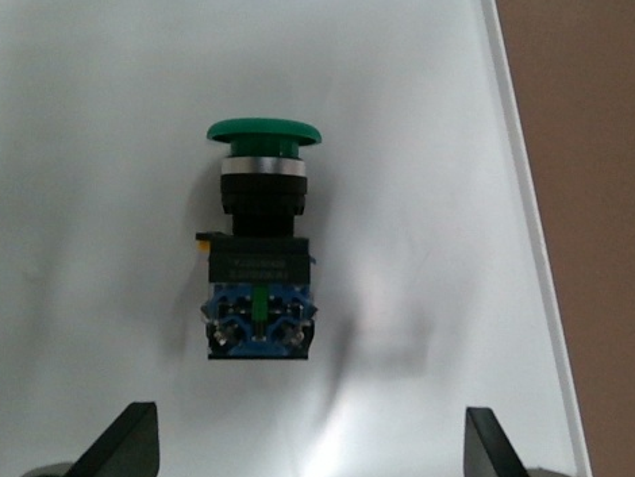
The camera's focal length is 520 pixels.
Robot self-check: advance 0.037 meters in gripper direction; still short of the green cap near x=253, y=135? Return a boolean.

False

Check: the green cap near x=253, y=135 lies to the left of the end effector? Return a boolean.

True

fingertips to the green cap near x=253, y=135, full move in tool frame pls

Left by 0.021 meters, up by 0.089 meters and forward by 0.018 meters

